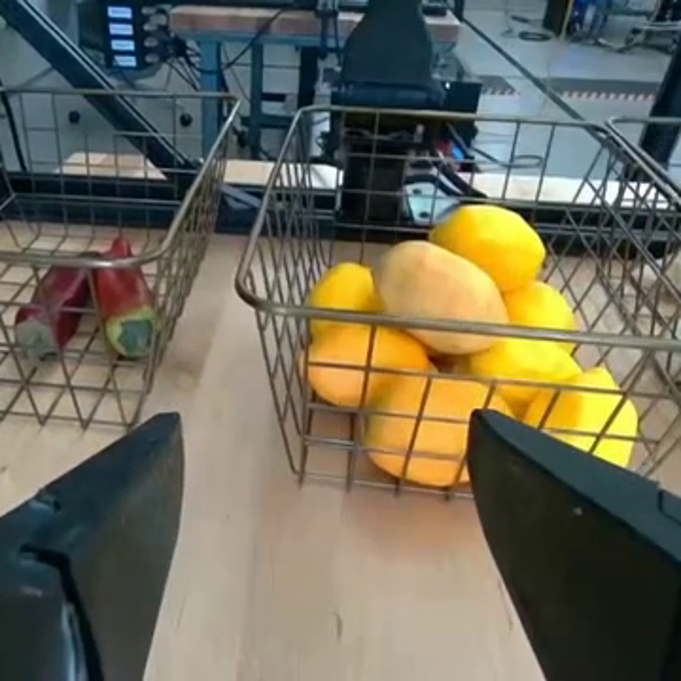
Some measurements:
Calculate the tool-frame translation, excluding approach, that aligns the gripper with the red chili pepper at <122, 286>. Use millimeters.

105 to the left, then 55 down

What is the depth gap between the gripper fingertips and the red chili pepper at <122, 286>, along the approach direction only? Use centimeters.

29.8

